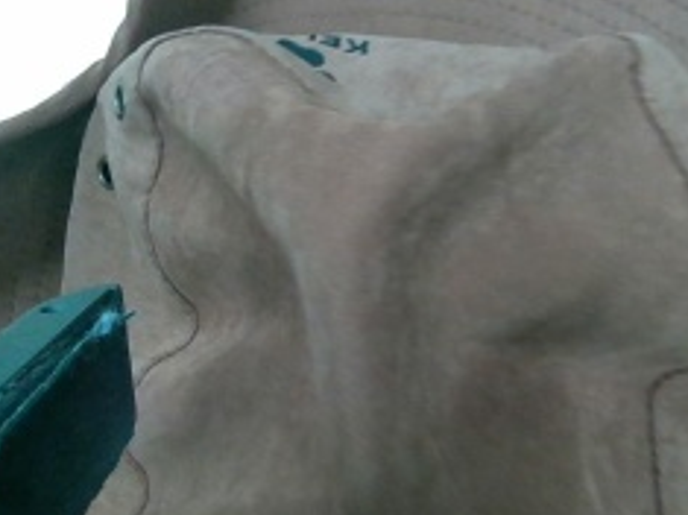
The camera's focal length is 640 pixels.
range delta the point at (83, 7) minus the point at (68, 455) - 162mm
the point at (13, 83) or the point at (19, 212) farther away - The point at (13, 83)
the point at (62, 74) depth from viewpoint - 234mm
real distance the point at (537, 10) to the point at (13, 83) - 188mm
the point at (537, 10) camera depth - 209mm
